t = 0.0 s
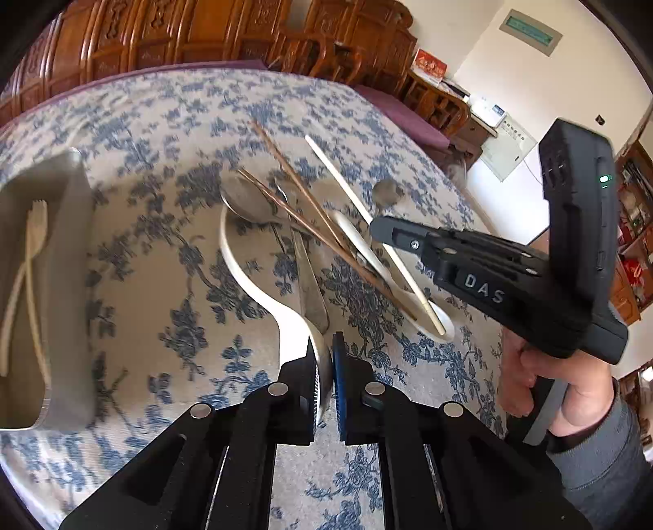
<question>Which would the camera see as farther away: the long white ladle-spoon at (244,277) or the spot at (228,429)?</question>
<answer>the long white ladle-spoon at (244,277)</answer>
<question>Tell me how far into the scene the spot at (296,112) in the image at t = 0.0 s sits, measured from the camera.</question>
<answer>~34.6 cm</answer>
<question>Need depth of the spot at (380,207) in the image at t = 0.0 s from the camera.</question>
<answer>~27.4 cm</answer>
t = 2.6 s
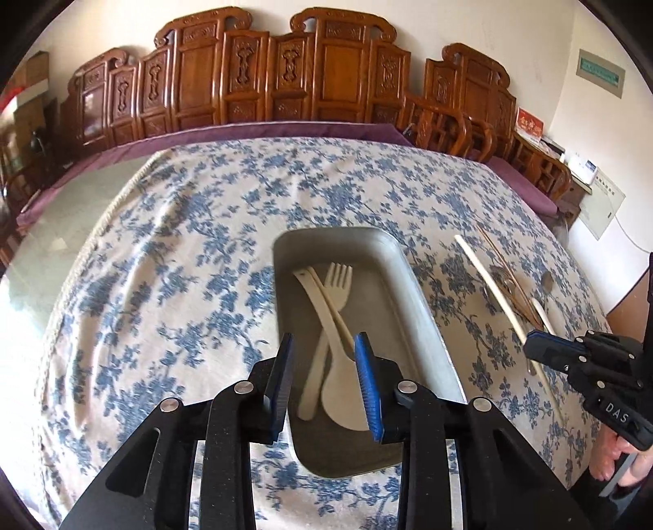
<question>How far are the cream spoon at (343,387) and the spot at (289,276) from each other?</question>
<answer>~12.6 cm</answer>
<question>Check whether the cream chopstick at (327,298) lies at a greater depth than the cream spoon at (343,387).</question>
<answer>yep</answer>
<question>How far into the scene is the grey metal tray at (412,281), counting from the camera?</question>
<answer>~21.2 cm</answer>
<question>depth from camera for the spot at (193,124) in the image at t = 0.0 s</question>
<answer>~24.6 cm</answer>
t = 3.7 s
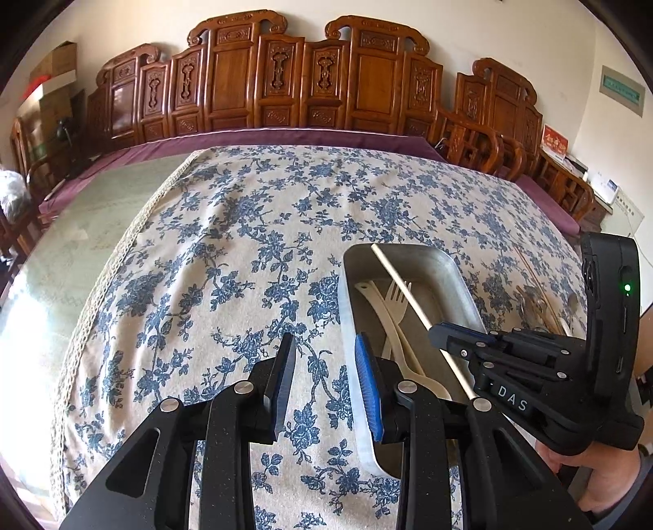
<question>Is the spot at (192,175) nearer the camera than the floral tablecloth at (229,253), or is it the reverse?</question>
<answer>the floral tablecloth at (229,253)</answer>
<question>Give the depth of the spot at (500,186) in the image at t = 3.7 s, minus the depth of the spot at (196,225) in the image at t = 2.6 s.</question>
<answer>26.6 cm</answer>
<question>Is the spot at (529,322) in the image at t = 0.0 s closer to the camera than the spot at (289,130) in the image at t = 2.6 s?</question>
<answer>yep</answer>
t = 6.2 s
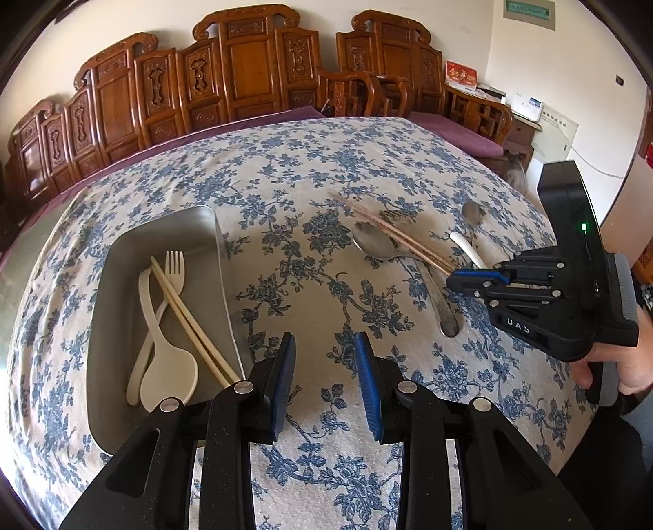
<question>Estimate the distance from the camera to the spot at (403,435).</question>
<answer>~6.4 cm</answer>
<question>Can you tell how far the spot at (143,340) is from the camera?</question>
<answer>~17.9 cm</answer>
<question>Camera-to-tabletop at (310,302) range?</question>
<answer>~21.4 cm</answer>
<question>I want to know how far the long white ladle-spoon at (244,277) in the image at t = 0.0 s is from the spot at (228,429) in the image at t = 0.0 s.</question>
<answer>~11.4 cm</answer>
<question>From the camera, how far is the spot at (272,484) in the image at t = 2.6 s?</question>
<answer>~13.7 cm</answer>
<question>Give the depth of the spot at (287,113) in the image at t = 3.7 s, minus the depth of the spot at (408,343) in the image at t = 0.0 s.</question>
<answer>81.8 cm</answer>
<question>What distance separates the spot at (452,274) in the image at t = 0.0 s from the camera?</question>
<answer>~11.3 cm</answer>
